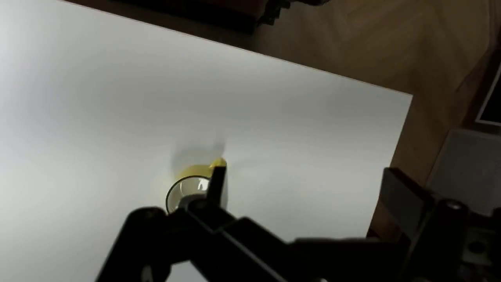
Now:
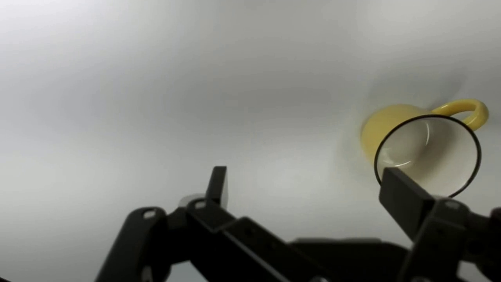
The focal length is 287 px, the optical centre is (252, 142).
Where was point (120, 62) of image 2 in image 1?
out of view
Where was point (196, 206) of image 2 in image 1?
on the gripper
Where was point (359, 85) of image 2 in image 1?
[162, 160]
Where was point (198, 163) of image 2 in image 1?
[63, 240]
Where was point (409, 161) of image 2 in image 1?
hidden
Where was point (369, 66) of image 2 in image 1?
[164, 147]
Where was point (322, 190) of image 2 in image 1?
hidden
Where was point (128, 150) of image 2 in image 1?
[1, 246]
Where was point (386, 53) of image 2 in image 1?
[171, 137]
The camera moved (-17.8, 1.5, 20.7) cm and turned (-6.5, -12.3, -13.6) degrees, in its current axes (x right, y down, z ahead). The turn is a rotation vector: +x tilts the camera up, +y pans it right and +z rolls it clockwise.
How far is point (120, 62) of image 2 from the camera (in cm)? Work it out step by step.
Match in image 1: out of view, so can't triangulate
Estimated depth ≈ 37.8 cm
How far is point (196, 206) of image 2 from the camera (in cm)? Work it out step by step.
Match in image 1: it moves with the camera, so can't triangulate
Estimated depth ≈ 11.4 cm
